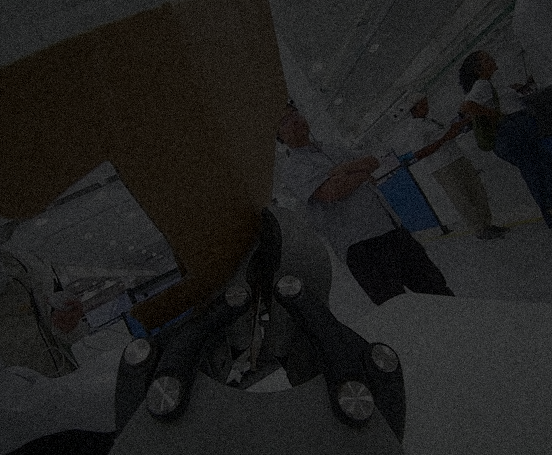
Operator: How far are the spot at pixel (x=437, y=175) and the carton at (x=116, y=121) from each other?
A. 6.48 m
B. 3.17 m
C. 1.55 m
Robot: B. 3.17 m
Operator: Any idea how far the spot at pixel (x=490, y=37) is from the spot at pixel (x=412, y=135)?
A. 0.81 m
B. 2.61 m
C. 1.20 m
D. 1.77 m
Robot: B. 2.61 m
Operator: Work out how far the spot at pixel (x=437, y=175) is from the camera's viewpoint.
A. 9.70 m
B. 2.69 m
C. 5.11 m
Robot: B. 2.69 m
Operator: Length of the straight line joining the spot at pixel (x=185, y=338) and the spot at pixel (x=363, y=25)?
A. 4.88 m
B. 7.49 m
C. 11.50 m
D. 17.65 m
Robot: A. 4.88 m
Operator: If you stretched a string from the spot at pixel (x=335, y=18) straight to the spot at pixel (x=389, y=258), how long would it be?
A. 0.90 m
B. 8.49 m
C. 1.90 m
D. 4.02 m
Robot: D. 4.02 m
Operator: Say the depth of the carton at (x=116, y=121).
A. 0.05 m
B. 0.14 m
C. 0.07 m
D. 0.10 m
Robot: C. 0.07 m
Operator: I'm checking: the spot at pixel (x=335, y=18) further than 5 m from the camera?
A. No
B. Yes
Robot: A. No
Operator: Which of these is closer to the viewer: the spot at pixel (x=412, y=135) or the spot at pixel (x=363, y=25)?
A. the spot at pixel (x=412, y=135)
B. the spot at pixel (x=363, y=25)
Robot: A. the spot at pixel (x=412, y=135)
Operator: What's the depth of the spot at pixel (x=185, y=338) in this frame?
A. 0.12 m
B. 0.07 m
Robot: B. 0.07 m
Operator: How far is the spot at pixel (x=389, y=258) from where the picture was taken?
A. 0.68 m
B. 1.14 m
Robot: B. 1.14 m
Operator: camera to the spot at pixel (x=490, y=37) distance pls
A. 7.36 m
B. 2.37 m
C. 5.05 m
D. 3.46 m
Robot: D. 3.46 m
